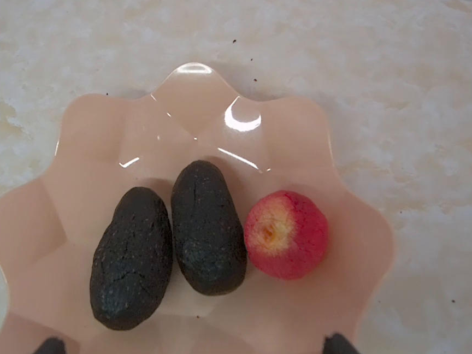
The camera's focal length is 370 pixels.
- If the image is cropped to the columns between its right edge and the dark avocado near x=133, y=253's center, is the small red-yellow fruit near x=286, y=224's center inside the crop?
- Yes
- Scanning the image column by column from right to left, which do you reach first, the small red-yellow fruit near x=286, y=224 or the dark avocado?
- The small red-yellow fruit
